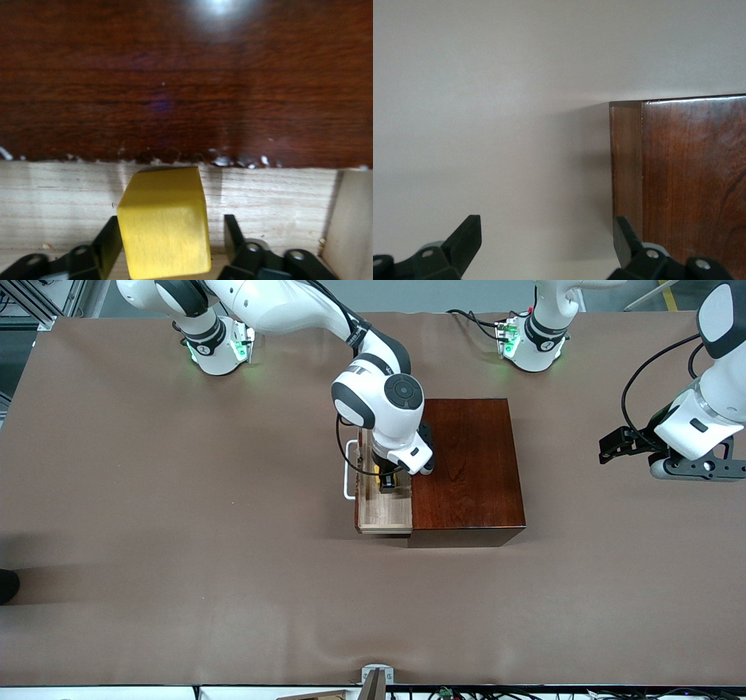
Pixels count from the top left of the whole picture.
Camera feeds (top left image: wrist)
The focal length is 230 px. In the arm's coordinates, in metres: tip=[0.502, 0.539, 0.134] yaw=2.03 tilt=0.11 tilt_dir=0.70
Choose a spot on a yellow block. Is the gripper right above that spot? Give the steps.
Yellow block: at (165, 220)
Spot straight below the gripper: (173, 223)
Offset right in the picture ≈ -0.002 m
Offset up in the picture ≈ 0.028 m
Picture right, in the arm's axes = (cos(yaw), sin(yaw)) = (cos(2.03), sin(2.03)) = (-0.443, 0.896)
Picture up, in the arm's axes = (-sin(yaw), cos(yaw)) = (-0.896, -0.443)
Move = offset right × picture right + offset up × picture up = -0.002 × (-0.443, 0.896) + 0.028 × (-0.896, -0.443) = (-0.024, -0.014) m
Target = tip + move = (0.502, 0.539) + (-0.024, -0.014) = (0.478, 0.525) m
Distance to move = √((-0.024)² + (-0.014)²) = 0.028 m
Lined up (within 0.02 m)? 0.028 ≥ 0.02, so no
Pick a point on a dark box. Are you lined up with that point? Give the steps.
Dark box: at (187, 81)
Spot straight below the gripper: (173, 223)
Offset right in the picture ≈ 0.009 m
Offset up in the picture ≈ 0.096 m
Picture right, in the arm's axes = (cos(yaw), sin(yaw)) = (cos(2.03), sin(2.03)) = (-0.443, 0.896)
Picture up, in the arm's axes = (-sin(yaw), cos(yaw)) = (-0.896, -0.443)
Move = offset right × picture right + offset up × picture up = 0.009 × (-0.443, 0.896) + 0.096 × (-0.896, -0.443) = (-0.090, -0.034) m
Target = tip + move = (0.502, 0.539) + (-0.090, -0.034) = (0.412, 0.505) m
Distance to move = √((-0.090)² + (-0.034)²) = 0.096 m
Lined up (within 0.02 m)? 0.096 ≥ 0.02, so no
